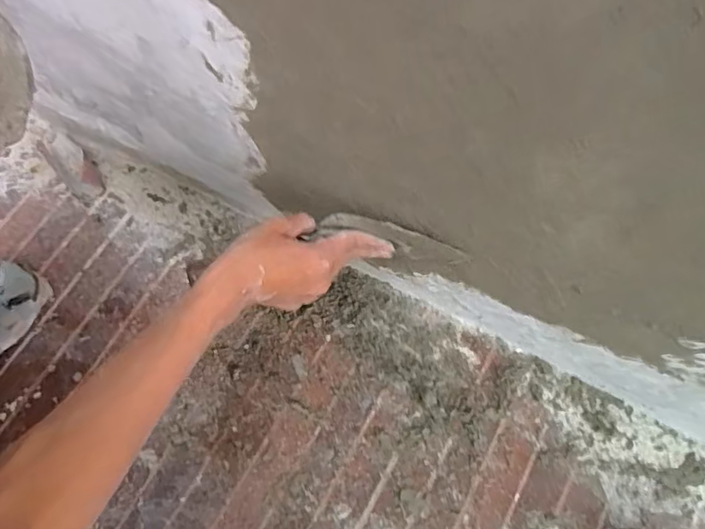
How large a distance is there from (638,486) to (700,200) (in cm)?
33.7

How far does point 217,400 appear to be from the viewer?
1.735 ft

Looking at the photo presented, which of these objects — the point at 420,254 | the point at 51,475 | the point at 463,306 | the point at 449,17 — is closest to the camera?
the point at 449,17

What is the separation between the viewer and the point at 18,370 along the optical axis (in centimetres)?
53.7

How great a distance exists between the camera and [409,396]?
534 millimetres

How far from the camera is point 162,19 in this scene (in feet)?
1.34

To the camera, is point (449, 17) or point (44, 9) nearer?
point (449, 17)

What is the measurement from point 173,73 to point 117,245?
23.2cm

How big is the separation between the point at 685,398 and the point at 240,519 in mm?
424

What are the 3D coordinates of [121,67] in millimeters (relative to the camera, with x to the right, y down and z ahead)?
(-208, -175, 488)

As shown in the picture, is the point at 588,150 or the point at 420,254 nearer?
the point at 588,150

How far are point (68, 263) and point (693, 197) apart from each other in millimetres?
589

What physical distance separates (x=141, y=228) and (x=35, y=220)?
12.5cm

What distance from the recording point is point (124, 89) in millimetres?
519

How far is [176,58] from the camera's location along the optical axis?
0.44m

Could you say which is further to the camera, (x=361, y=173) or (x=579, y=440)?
(x=579, y=440)

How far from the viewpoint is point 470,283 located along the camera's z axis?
503 millimetres

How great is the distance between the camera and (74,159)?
63.8cm

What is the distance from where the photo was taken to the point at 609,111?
0.932 feet

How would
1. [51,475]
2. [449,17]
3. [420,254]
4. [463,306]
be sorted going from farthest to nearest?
[463,306] > [420,254] > [51,475] > [449,17]

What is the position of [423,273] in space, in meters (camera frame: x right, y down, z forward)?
(0.072, 0.011, 0.531)

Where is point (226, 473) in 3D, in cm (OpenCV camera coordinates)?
(-12.3, 20.5, 50.0)

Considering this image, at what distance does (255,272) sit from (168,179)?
28.5cm
